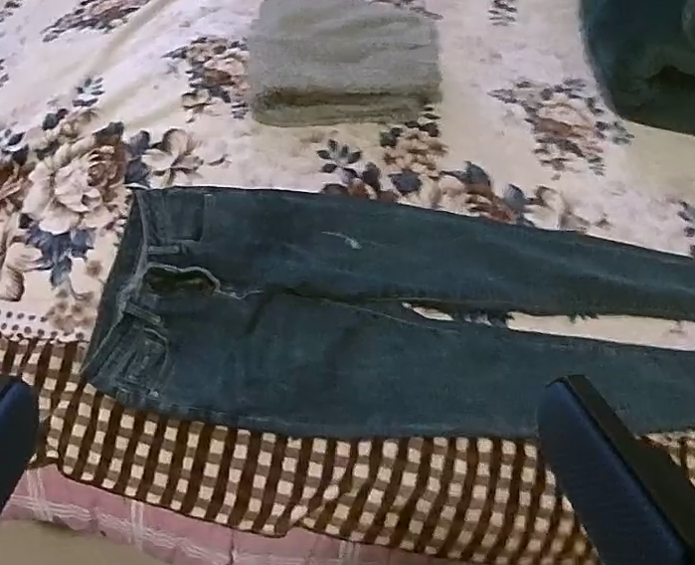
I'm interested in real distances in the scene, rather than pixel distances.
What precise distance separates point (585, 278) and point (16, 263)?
2.578 feet

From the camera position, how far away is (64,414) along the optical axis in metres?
0.651

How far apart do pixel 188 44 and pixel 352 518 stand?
2.692ft

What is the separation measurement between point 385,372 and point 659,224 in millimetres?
491

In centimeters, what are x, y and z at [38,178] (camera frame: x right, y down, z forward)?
(-47.4, -15.0, 83.9)

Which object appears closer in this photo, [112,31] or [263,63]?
[263,63]

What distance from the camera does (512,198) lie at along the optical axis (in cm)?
86.5

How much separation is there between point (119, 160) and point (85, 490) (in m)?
0.489

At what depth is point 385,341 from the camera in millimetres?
738

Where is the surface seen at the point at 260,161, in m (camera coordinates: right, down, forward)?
(-0.128, -0.177, 0.873)

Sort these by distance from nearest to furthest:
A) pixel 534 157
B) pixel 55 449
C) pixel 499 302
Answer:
1. pixel 55 449
2. pixel 499 302
3. pixel 534 157

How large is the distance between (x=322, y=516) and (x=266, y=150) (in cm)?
52.7

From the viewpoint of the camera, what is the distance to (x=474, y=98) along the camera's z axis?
0.955 metres

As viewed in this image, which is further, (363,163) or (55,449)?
(363,163)

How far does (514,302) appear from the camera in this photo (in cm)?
77.3

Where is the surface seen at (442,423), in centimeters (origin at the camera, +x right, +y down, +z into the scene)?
(10.9, 16.1, 67.3)

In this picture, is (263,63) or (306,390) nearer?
(306,390)

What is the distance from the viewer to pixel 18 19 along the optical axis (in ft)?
3.452

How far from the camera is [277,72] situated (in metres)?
0.849

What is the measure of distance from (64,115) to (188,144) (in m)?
0.239

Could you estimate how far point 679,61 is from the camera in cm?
80.6

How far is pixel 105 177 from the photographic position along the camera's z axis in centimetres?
84.3

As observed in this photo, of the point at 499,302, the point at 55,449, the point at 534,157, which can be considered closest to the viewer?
the point at 55,449
